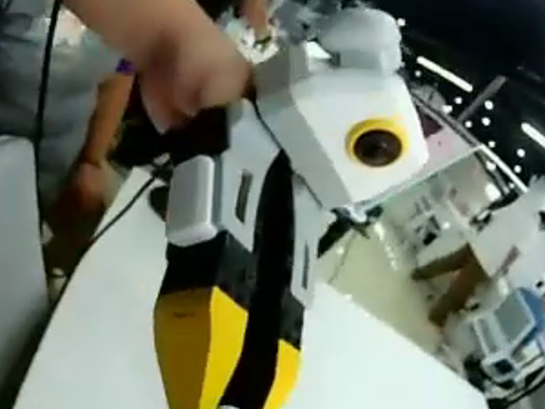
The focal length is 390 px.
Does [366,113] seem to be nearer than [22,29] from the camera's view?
Yes

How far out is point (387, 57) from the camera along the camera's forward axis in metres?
0.135

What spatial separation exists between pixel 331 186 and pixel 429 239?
4538 mm

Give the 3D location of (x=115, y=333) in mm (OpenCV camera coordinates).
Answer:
(-157, 127, 346)

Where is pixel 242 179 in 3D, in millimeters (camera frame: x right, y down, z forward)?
(-11, -9, 142)

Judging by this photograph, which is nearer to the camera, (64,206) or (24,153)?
(24,153)

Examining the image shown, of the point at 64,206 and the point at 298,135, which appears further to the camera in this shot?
the point at 64,206

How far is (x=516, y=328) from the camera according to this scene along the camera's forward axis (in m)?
2.472

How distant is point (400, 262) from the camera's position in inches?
151.69

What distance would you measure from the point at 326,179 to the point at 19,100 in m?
0.599

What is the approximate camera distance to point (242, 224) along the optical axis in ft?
0.438

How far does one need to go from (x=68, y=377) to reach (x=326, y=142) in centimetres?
29.3

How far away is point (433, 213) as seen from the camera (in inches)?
170.82

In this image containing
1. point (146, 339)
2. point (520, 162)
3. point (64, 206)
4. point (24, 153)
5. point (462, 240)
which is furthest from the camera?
point (520, 162)

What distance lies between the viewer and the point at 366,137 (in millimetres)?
149

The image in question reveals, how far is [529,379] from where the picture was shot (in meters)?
2.197

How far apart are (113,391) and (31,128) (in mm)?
507

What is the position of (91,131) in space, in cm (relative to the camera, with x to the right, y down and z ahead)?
(-39.3, -17.7, 78.6)

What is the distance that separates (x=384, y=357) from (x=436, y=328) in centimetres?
315.1

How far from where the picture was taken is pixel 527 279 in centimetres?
317.6

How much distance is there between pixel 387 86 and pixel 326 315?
57.0 cm

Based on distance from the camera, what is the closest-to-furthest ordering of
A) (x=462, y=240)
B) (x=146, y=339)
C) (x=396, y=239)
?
(x=146, y=339) < (x=462, y=240) < (x=396, y=239)

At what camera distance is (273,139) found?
0.162 m
